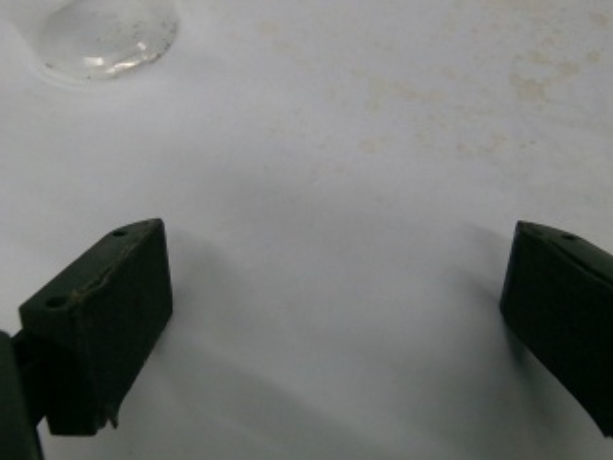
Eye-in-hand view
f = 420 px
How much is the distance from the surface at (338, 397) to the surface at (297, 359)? approximately 12 mm
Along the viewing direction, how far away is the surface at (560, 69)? approximately 142 mm
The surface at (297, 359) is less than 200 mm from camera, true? yes
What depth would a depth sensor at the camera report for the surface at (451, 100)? approximately 134 mm
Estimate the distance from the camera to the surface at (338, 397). approximately 94 mm
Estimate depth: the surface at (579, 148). approximately 127 mm
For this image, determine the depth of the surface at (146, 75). approximately 137 mm
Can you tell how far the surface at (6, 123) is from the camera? approximately 126 mm
